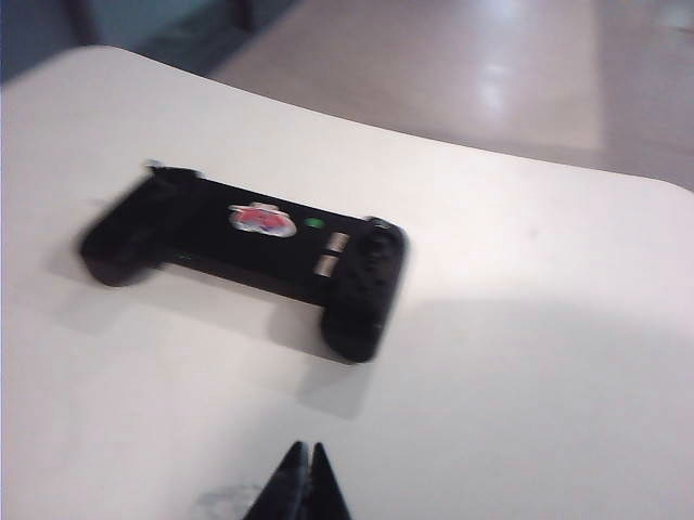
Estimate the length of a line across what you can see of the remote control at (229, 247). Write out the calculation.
Real span ≈ 21.3 cm
Endpoints: (109, 210), (393, 298)
Span in the image = √((393 - 109)² + (298 - 210)²) = 297 px
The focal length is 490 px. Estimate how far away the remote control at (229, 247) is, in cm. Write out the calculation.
Distance from the camera = focal length × real span / span in the image = 490 × 21.3 / 297 = 35.1 cm
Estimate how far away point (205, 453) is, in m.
0.28
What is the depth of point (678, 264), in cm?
41.0
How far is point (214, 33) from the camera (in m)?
2.10
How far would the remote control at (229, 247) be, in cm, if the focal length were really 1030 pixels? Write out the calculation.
Distance from the camera = focal length × real span / span in the image = 1030 × 21.3 / 297 = 73.9 cm
